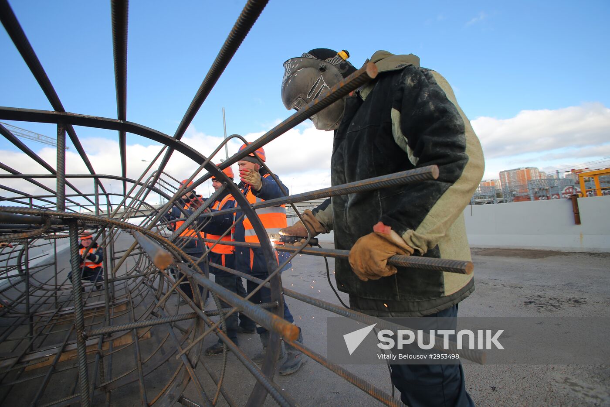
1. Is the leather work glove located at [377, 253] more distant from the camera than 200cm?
No.
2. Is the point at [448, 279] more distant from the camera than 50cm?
Yes.
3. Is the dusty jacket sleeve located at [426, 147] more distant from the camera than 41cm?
Yes.
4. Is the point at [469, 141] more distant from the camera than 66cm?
Yes.
